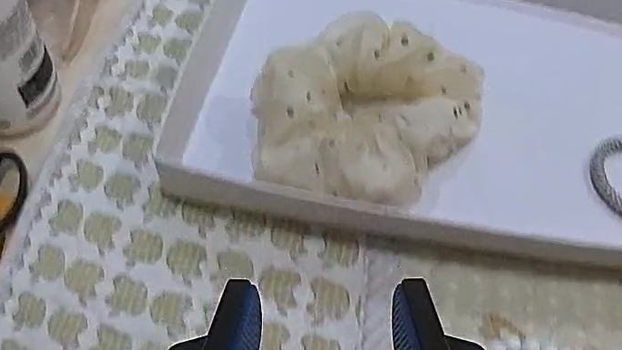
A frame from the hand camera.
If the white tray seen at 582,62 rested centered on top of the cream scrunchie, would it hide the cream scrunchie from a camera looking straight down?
yes
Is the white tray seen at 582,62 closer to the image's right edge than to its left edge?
yes
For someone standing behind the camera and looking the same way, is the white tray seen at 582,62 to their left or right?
right
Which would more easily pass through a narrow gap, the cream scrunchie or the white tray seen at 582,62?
the cream scrunchie
